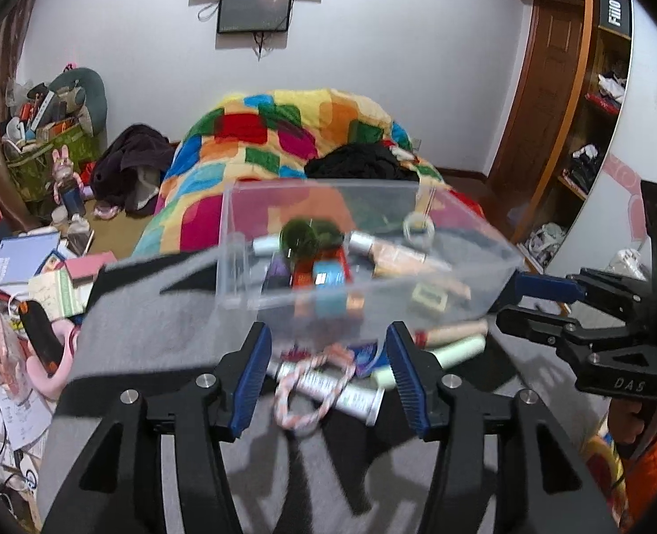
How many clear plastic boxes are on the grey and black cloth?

One

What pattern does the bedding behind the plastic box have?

It has a patchwork of brightly coloured blocks.

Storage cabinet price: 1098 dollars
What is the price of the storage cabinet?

1098 dollars

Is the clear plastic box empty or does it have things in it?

It has several small items in it.

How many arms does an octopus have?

Eight

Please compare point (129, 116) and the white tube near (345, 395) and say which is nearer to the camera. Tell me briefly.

the white tube near (345, 395)

